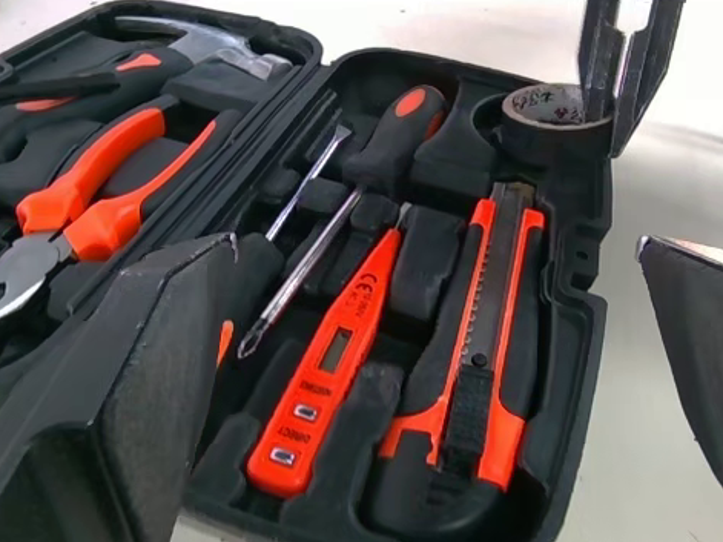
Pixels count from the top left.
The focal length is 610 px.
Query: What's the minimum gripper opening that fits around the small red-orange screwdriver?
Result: 0.017 metres
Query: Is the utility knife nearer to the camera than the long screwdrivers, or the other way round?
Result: the utility knife
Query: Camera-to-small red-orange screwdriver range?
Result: 0.180 metres
